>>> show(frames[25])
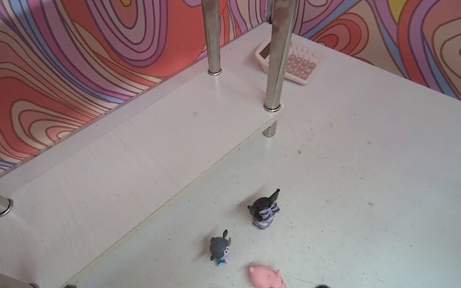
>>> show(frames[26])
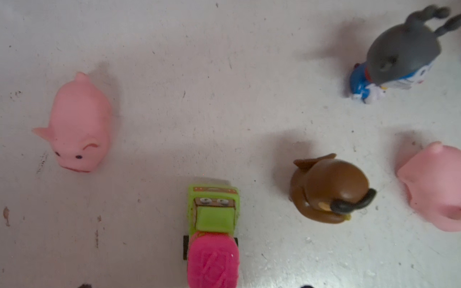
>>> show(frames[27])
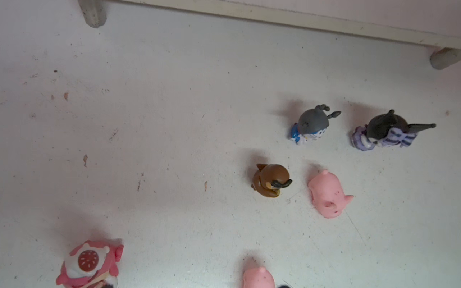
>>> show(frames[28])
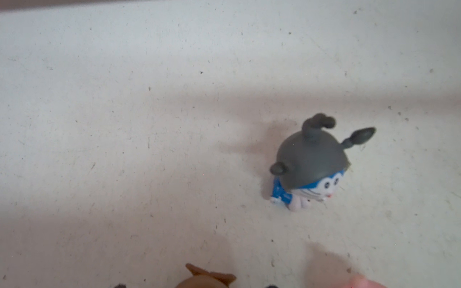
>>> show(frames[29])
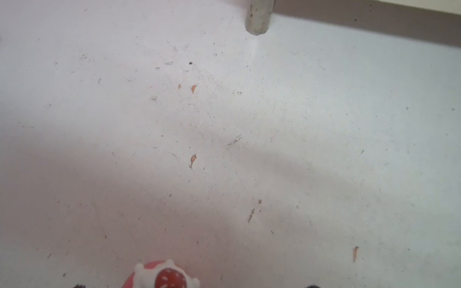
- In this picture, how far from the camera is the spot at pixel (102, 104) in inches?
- ~7.6 in
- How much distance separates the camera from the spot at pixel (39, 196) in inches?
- ~6.0 in
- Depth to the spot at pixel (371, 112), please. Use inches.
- ~8.5 in
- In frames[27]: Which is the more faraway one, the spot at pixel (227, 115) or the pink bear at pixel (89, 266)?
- the spot at pixel (227, 115)
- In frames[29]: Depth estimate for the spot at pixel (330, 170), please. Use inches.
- ~7.5 in
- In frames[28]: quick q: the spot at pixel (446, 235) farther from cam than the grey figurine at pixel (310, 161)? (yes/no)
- yes
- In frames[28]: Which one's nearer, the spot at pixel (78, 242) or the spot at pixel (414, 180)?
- the spot at pixel (78, 242)
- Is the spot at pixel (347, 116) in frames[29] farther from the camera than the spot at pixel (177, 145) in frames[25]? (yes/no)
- no
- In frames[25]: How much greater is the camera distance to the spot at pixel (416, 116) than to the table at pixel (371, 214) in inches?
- ~5.2 in
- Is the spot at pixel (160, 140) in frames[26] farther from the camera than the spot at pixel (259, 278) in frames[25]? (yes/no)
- no
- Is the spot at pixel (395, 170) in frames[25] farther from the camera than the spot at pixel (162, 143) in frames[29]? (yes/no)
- yes
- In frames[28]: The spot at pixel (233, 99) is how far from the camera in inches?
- ~6.3 in
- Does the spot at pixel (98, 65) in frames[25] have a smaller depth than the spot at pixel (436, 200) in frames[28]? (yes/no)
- no
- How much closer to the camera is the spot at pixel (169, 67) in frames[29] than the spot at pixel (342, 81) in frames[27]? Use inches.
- 4.8 in
